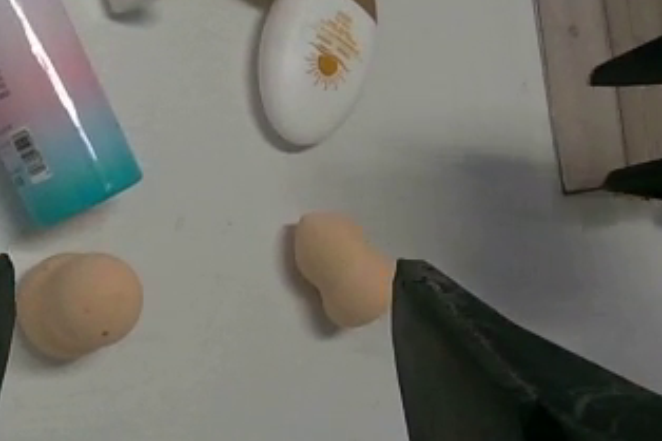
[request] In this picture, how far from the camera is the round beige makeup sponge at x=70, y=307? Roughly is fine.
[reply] 28 cm
